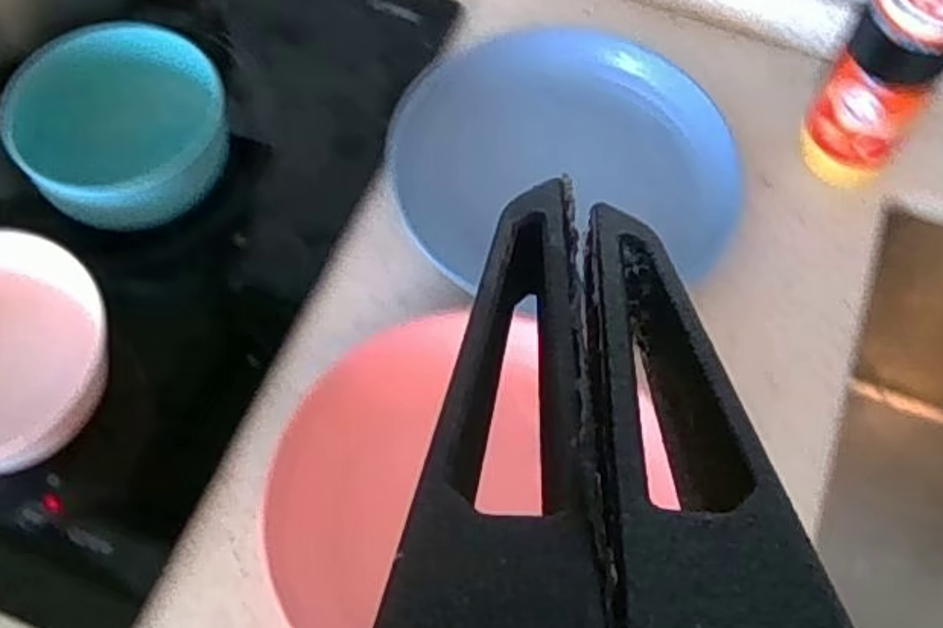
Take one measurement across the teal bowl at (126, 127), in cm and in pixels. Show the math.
Physical size ≈ 12.0 cm
Endpoints: (54, 41), (192, 207)
Apparent size = √((192 − 54)² + (207 − 41)²) = 216 px
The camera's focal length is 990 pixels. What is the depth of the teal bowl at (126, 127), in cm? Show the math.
Depth = focal length × physical size / apparent size = 990 × 12.0 / 216 = 55.0 cm
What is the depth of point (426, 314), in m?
0.537
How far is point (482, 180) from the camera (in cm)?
58.4
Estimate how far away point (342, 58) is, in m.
0.622
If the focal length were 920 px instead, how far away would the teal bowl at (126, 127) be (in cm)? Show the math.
Depth = focal length × physical size / apparent size = 920 × 12.0 / 216 = 51.1 cm
